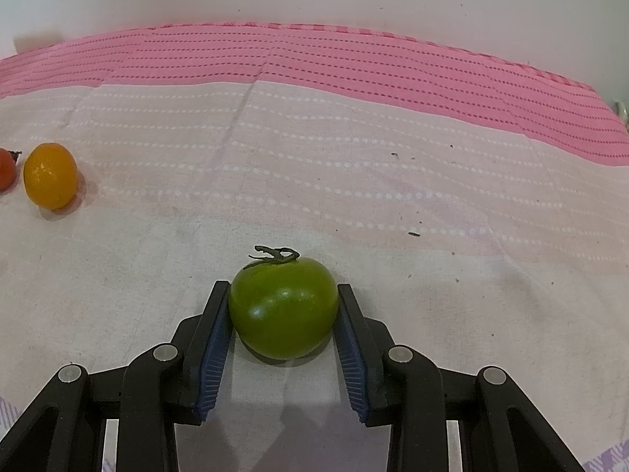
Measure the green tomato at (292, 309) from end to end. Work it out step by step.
Actual size ≈ 3.6 cm
Endpoints: (232, 282), (331, 327)
Size in the image = √((331 - 232)² + (327 - 282)²) = 109 px
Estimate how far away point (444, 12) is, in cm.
28.7
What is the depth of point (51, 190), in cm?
14.0
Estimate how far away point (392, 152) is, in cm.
18.8
